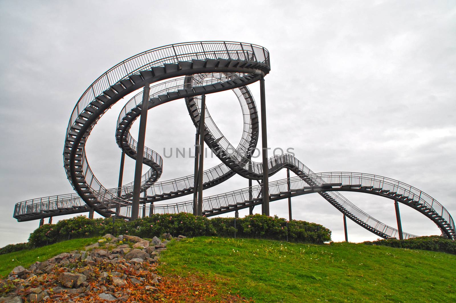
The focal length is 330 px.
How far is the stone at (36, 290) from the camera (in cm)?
885.2
